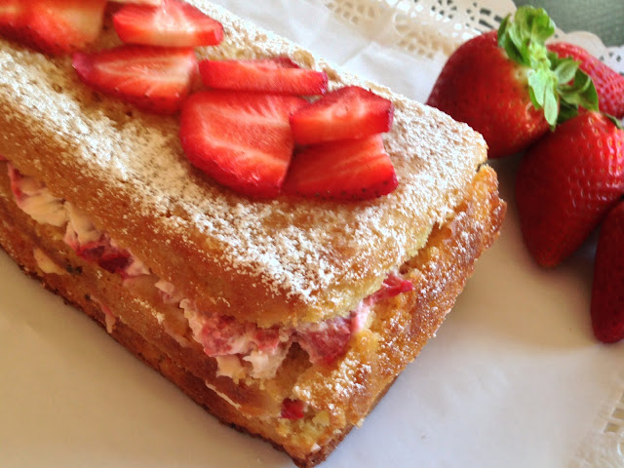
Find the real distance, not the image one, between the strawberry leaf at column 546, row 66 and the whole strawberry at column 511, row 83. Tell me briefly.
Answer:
About 0.013 m, straight-line.
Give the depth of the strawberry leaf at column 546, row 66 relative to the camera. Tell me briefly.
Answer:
Estimated at 0.299 m.
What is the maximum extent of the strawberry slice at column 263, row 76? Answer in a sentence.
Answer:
I'd say 0.033 m.
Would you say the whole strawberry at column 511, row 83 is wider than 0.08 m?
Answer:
No.
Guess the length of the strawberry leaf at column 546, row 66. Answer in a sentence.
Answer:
I'd guess 0.036 m.
